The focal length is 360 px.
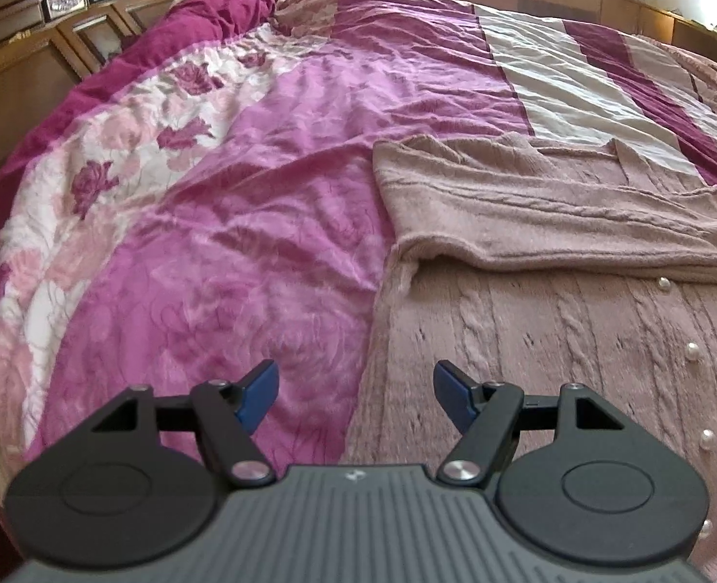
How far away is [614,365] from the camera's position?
0.188 m

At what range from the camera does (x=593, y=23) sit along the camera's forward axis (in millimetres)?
1470

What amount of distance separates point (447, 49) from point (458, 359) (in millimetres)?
700

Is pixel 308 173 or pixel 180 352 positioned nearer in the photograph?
pixel 180 352

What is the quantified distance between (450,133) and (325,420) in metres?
0.371

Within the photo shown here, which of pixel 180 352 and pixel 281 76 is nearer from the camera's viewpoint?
pixel 180 352

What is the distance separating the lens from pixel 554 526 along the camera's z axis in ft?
0.138

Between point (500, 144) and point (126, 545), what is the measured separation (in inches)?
16.73

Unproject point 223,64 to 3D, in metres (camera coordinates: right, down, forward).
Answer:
(-0.308, -0.516, 0.665)

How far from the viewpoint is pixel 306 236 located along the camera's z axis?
0.286 m

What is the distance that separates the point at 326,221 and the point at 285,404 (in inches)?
6.25

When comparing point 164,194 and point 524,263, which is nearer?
point 524,263

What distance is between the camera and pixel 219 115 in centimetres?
50.2

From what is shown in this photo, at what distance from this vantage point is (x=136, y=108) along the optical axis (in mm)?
461

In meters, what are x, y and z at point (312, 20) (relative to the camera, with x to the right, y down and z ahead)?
(-0.146, -0.866, 0.910)

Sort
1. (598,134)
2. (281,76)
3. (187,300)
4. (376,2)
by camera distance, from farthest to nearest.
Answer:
(376,2)
(281,76)
(598,134)
(187,300)

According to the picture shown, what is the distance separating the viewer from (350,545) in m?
0.044

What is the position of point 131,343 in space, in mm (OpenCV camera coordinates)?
(-160, 38, 217)

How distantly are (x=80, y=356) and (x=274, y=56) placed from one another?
777mm

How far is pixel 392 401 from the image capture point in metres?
0.184

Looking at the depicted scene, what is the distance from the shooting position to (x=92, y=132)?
39.4 centimetres

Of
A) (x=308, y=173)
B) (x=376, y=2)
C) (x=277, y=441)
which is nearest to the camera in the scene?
(x=277, y=441)

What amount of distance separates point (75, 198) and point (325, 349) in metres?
0.399
